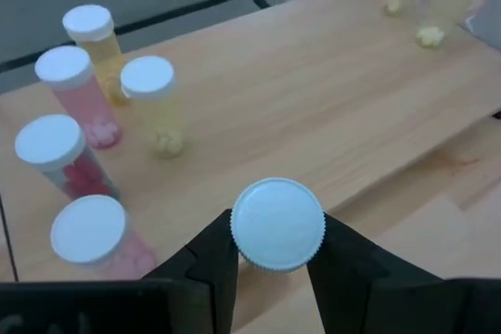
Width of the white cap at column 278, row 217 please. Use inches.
1.0
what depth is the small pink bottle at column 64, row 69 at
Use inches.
5.8
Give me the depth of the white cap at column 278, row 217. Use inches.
3.3
